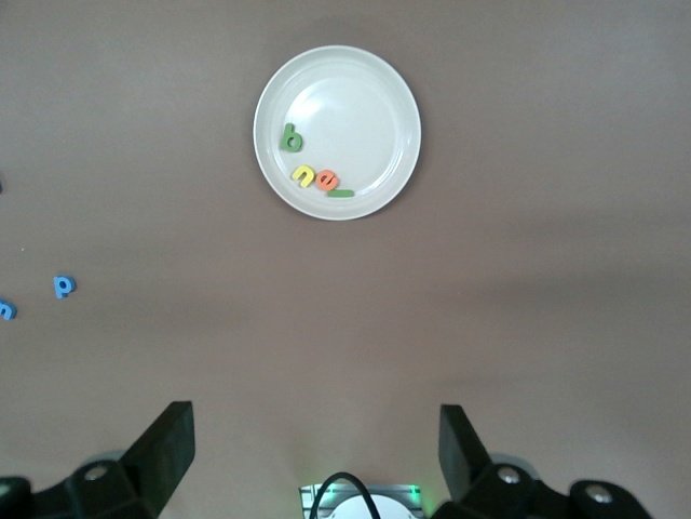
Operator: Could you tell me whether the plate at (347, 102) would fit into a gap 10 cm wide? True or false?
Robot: false
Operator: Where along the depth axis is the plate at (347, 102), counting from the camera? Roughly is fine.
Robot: about 50 cm
